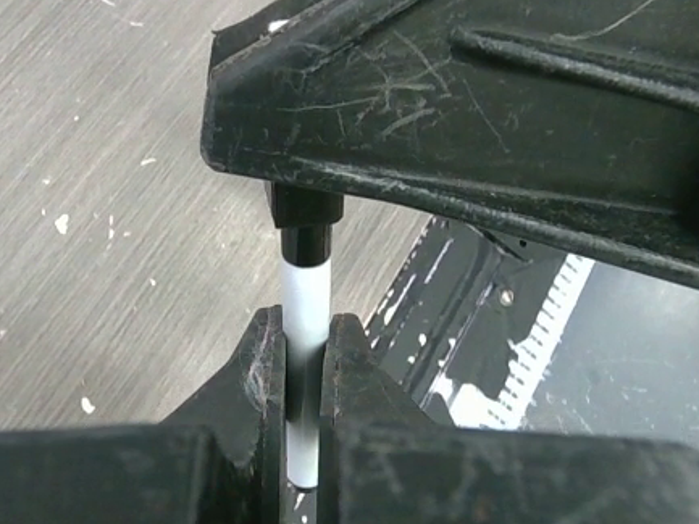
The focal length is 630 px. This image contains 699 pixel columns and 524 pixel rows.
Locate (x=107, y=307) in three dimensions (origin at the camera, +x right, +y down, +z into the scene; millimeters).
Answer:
(-142, 27, 363)

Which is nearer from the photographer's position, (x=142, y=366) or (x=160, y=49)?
(x=142, y=366)

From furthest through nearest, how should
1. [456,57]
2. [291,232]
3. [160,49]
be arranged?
1. [160,49]
2. [291,232]
3. [456,57]

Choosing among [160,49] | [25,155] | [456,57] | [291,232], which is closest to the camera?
[456,57]

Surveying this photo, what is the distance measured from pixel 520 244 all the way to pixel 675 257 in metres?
0.388

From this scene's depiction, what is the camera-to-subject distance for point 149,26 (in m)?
0.405

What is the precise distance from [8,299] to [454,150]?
326 millimetres

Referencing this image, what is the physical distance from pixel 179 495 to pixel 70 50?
413 mm

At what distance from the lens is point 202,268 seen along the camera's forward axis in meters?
0.388

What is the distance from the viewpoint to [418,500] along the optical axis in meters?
0.035

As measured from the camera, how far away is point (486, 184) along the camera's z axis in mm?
99

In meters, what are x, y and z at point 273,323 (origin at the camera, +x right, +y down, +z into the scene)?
(-0.015, 0.012, 0.124)

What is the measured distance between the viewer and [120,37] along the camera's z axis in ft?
1.299

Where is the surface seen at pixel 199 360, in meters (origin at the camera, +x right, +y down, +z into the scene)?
(-0.091, 0.059, 0.377)

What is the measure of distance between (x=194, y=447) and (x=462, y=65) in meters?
0.068

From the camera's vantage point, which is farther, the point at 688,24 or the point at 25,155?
the point at 25,155

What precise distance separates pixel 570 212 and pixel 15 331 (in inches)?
13.04

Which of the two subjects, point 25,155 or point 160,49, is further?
point 160,49

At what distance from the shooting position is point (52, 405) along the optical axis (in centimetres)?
34.2

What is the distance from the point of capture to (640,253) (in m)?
0.097

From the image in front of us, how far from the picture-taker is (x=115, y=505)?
0.108ft

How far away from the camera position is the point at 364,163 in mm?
94

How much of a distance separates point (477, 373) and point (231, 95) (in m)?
0.383
